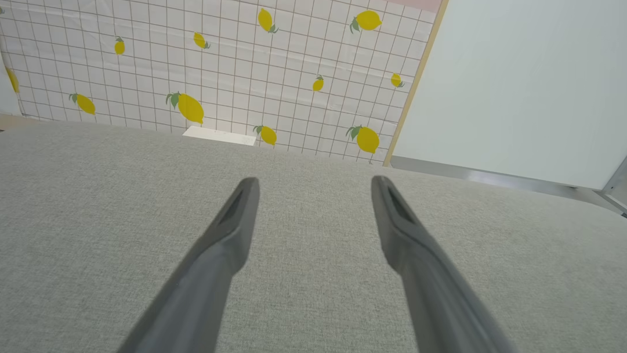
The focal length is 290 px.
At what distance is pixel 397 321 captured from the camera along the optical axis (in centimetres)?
22.4

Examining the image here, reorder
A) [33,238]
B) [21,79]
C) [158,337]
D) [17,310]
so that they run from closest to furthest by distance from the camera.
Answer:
1. [158,337]
2. [17,310]
3. [33,238]
4. [21,79]

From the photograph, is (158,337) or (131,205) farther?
(131,205)

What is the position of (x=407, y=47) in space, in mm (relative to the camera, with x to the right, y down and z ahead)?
(272, -376, 806)

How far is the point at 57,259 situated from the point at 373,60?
83.0 cm

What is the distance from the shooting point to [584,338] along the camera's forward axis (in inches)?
9.67

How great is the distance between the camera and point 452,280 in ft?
0.22

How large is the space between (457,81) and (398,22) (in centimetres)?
37.5

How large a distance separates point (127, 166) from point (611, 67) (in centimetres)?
153.2

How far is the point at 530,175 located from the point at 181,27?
1475 mm

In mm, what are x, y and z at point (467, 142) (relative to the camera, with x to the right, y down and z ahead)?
(622, -140, 1145)

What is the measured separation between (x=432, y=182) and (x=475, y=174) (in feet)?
3.06

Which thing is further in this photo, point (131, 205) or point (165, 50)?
point (165, 50)

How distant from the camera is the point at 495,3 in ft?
2.85

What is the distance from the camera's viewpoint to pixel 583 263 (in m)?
0.34

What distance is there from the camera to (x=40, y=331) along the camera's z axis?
0.539 ft

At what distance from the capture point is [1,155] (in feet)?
0.99

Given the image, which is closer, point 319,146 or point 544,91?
point 319,146

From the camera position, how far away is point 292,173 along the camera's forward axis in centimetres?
37.6

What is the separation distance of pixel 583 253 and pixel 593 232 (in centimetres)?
10.0

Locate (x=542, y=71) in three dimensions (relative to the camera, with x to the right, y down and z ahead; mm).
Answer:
(825, -380, 998)

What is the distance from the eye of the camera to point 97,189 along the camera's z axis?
0.28 metres

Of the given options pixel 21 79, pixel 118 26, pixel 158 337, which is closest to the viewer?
pixel 158 337
